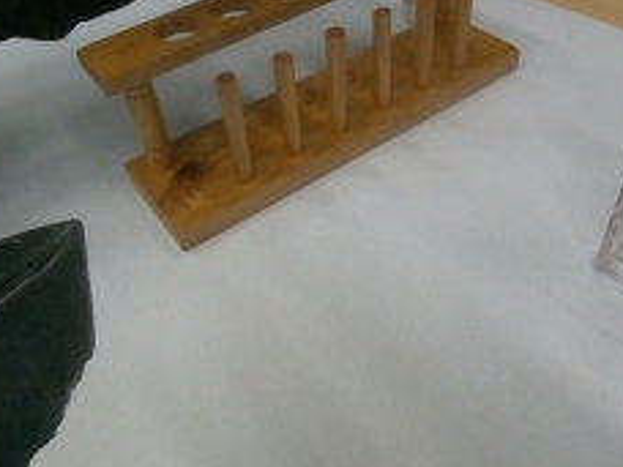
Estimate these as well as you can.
(1) How far away from the viewer does the spot at (64, 184) sit?
1) 34.0 centimeters
2) 61.1 centimeters
Solution: 1)
(2) At what distance from the camera does the spot at (173, 187) appear?
1) 17.9 centimeters
2) 51.9 centimeters
3) 30.5 centimeters
Solution: 3)
(3) Give the 3D distance separating the spot at (23, 31) and the spot at (64, 184).
1) 5.6 centimeters
2) 9.4 centimeters
3) 3.3 centimeters
Solution: 2)
(4) Tell me how far it is between the spot at (173, 187) and the spot at (159, 430).
1) 12.4 centimeters
2) 7.6 centimeters
Solution: 1)
